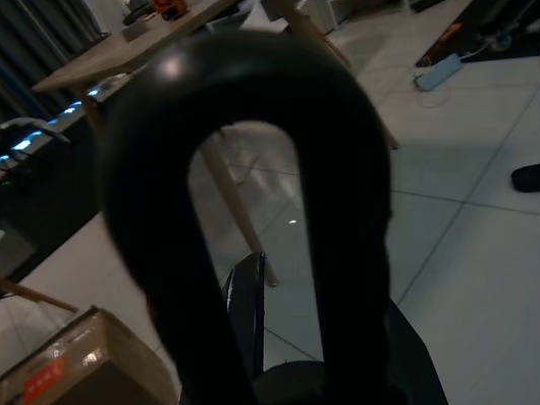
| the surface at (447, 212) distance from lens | 109 cm. |
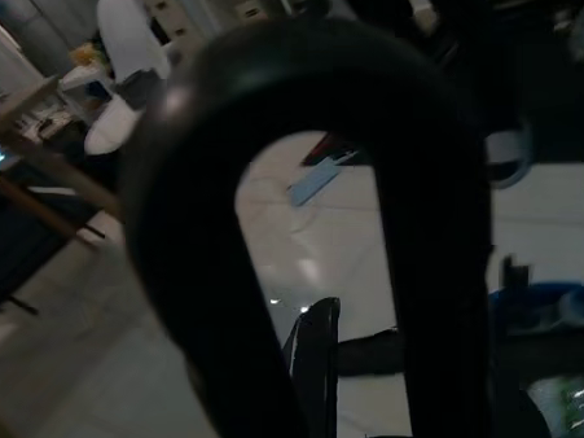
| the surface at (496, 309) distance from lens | 60 cm. |
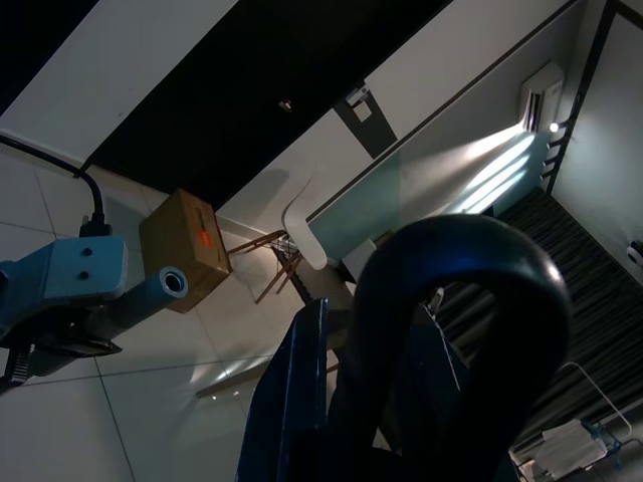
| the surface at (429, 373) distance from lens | 8 cm. |
